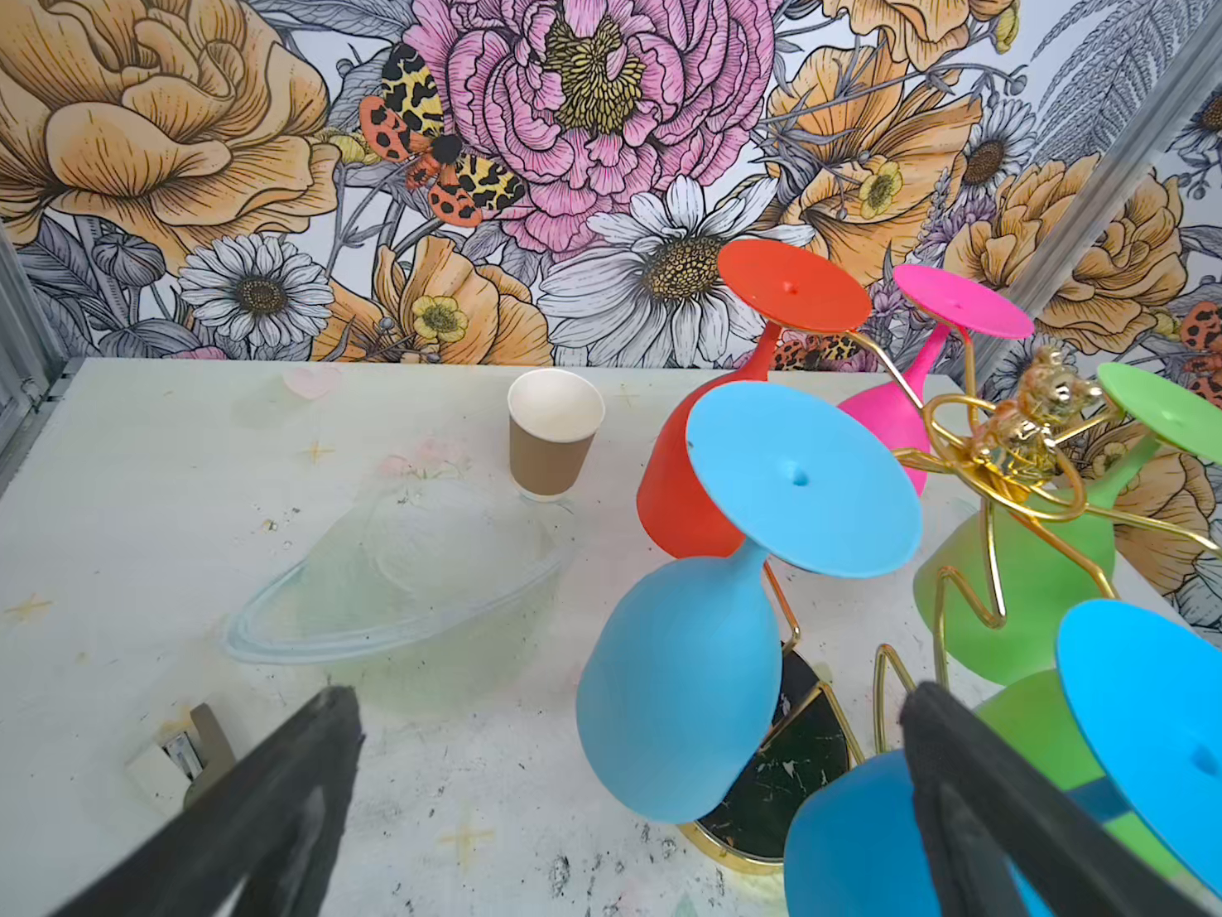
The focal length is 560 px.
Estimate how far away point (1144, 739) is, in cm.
13.5
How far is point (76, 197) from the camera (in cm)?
46.2
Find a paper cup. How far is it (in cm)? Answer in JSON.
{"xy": [556, 404], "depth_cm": 50.0}
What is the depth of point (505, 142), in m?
0.529
